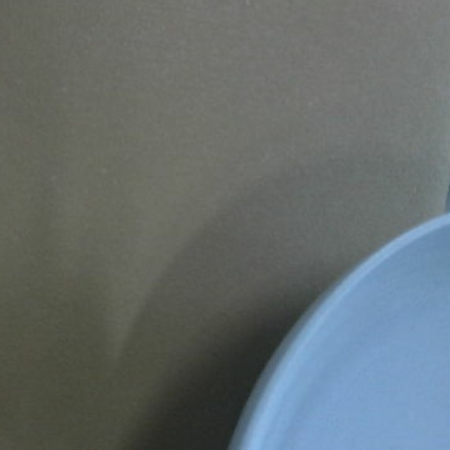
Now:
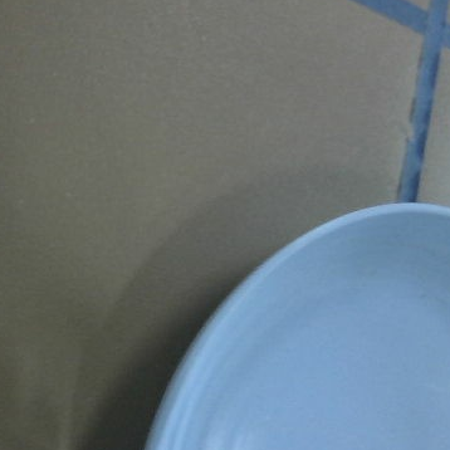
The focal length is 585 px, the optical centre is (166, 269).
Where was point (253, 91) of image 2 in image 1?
[300, 60]
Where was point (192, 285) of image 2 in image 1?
[235, 272]
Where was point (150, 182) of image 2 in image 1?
[190, 159]
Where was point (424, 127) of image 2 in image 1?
out of view
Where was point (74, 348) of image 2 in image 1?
[109, 339]
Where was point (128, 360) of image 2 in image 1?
[166, 351]
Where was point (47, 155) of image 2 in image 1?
[80, 127]
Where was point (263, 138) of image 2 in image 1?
[310, 113]
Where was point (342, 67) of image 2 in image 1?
[394, 36]
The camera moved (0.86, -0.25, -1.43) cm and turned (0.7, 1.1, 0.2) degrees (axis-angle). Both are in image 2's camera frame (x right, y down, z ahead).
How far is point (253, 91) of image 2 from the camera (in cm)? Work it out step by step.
Match in image 1: (300, 60)
Lens distortion: small
Corrected for the turn = (300, 60) rotated by (-0.7, -1.1, -0.2) degrees = (287, 68)
Parallax in x = 287 - 253 = 34 px
Pixels from centre = 287 - 166 = 121 px
Depth = (focal length * move right - pixels from centre * move ahead) / parallax = (585 * 0.86 - 121 * (-1.43)) / 34 = (503.1 - (-173.03)) / 34 = 676.13 / 34 = 19.9 cm
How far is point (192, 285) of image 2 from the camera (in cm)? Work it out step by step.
Match in image 1: (235, 272)
Lens distortion: small
Corrected for the turn = (235, 272) rotated by (-0.7, -1.1, -0.2) degrees = (224, 279)
Parallax in x = 224 - 192 = 32 px
Pixels from centre = 224 - 166 = 58 px
Depth = (focal length * move right - pixels from centre * move ahead) / parallax = (585 * 0.86 - 58 * (-1.43)) / 32 = (503.1 - (-82.94)) / 32 = 586.04 / 32 = 18.3 cm
